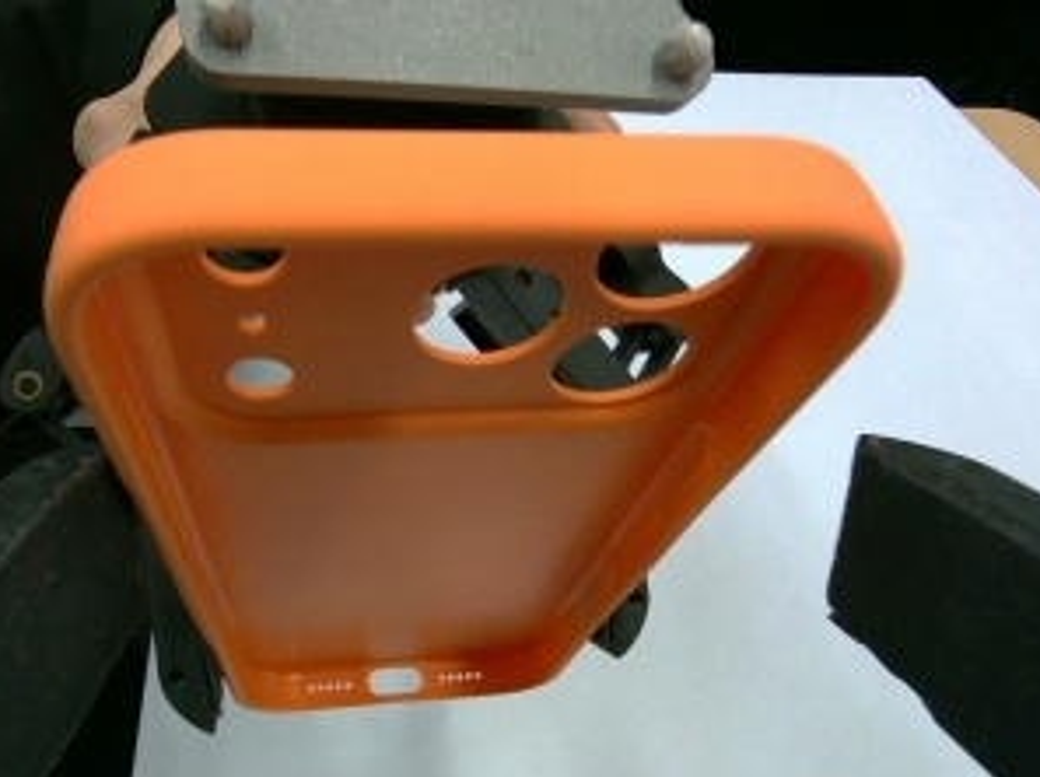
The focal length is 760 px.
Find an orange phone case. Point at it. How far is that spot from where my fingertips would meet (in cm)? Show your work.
Where the fingertips would meet: pixel (475, 477), depth ≈ 11.2 cm
Orange phone case: pixel (414, 505), depth ≈ 9.6 cm
Forward = object depth − fingertip depth = 9.6 − 11.2 = -1.6 cm
Right of the fingertips ≈ -0.9 cm
Down from the fingertips ≈ 0.2 cm
Distance = √(forward² + right² + down²) = √((-1.6)² + (-0.9)² + 0.2²) = 1.8 cm
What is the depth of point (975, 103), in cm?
132.1
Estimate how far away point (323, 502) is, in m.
0.095
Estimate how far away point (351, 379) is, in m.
0.082
